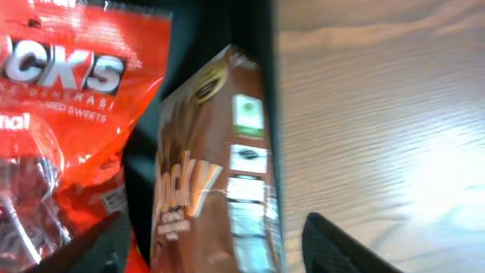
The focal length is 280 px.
Estimate the distance from the fingertips to the snack bag @ (52, 58). (Unit: cm) A rough figure will do. Digits only.
Answer: 10
The brown snack box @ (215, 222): how far in front of the fingers, along the direction the hand points? (Unit: cm) A rough figure will do. Digits only.
Answer: 2
